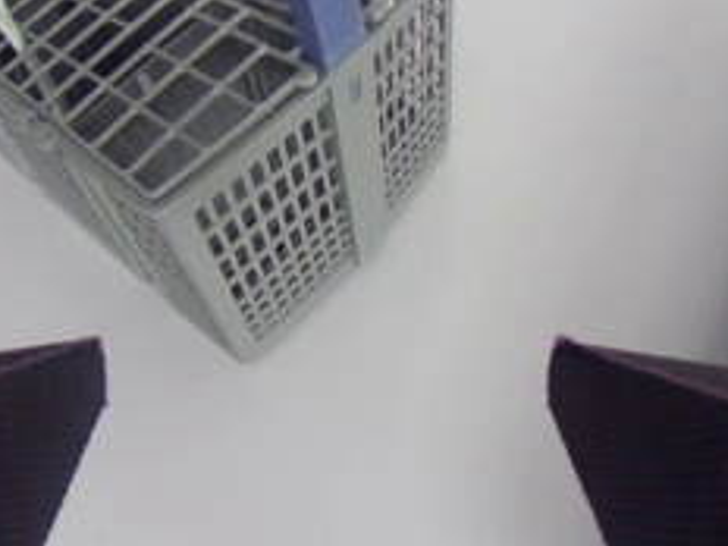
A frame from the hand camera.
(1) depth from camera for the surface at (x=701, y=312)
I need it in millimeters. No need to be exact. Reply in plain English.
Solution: The surface at (x=701, y=312) lies at roughly 330 mm from the camera.
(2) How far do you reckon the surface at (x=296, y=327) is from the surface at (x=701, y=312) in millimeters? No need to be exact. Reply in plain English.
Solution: The distance separating the surface at (x=296, y=327) and the surface at (x=701, y=312) is roughly 201 mm.
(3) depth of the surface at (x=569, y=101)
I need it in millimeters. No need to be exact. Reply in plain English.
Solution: Along the camera's viewing axis, the surface at (x=569, y=101) is 384 mm out.
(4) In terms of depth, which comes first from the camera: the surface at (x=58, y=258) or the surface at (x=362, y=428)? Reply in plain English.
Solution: Measured from the camera, the closer of the surface at (x=58, y=258) and the surface at (x=362, y=428) is the surface at (x=362, y=428).
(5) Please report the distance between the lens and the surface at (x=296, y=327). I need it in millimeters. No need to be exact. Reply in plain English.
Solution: The surface at (x=296, y=327) sits 346 mm from the camera.
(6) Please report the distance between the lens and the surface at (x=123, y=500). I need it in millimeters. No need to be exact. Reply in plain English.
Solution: From the viewpoint of this photo, the surface at (x=123, y=500) is 315 mm away.
